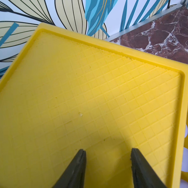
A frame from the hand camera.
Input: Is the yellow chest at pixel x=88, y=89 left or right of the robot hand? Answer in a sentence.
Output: Pretty sure it's left.
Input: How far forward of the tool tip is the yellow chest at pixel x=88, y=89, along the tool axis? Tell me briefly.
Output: Around 4.6 centimetres forward.
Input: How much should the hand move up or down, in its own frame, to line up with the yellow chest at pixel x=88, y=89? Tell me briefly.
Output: Around 3.8 centimetres up, I think.
